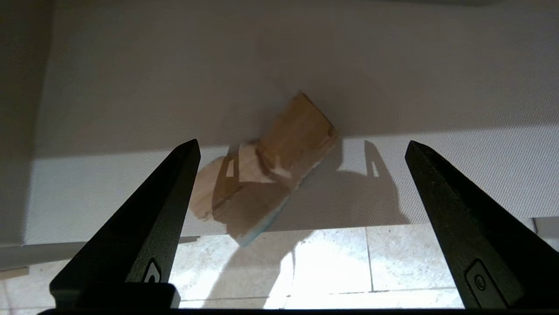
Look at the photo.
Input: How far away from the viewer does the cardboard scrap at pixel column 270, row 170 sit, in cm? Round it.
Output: About 20 centimeters
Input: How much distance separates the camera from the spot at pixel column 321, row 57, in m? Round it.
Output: About 0.22 meters
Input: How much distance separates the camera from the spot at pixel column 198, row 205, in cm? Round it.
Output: About 20 centimeters
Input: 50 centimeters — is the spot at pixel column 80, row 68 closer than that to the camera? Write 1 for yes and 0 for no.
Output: 1
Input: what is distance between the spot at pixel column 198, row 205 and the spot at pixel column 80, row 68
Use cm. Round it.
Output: About 15 centimeters
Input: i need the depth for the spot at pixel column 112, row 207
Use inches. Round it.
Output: About 8 inches
